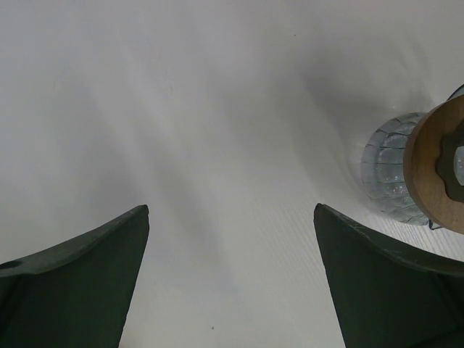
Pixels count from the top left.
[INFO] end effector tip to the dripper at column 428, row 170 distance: 14 centimetres
